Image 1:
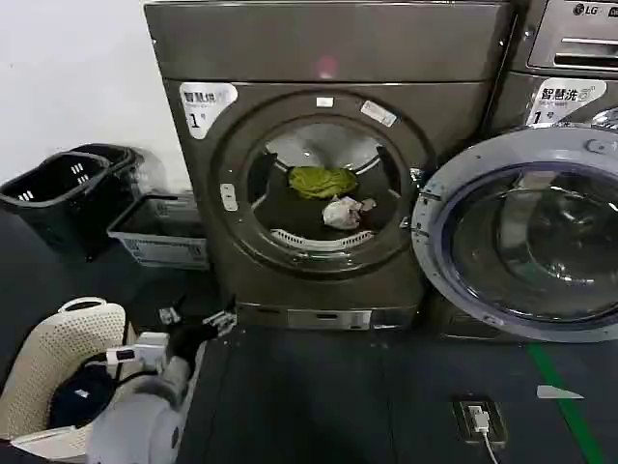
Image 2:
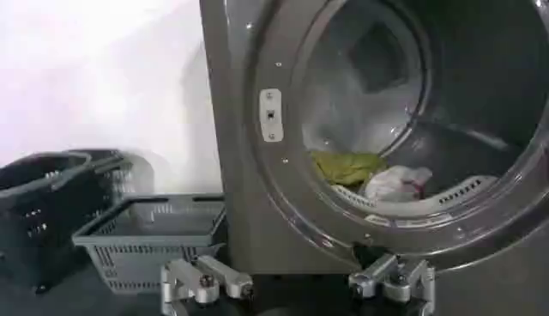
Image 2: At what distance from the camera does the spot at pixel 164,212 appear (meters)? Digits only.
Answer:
0.053
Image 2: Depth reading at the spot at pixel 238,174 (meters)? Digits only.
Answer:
0.026
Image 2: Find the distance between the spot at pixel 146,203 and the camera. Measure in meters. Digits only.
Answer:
0.053
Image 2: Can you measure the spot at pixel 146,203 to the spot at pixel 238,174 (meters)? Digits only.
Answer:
0.034
